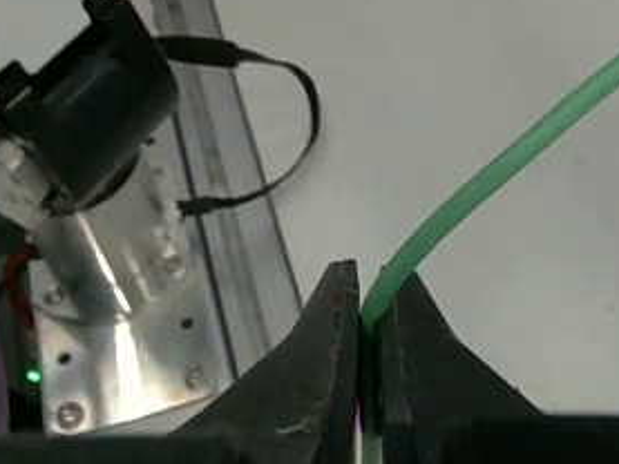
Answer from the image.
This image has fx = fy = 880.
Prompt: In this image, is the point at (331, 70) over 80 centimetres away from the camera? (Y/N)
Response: N

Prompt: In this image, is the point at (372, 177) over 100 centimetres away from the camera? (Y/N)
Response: N

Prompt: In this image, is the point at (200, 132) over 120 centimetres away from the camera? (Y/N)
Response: N

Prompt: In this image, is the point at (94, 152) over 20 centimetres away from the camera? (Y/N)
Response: Y

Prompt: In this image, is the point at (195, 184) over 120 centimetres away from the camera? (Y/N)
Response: N

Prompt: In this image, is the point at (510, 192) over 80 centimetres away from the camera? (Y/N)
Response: N

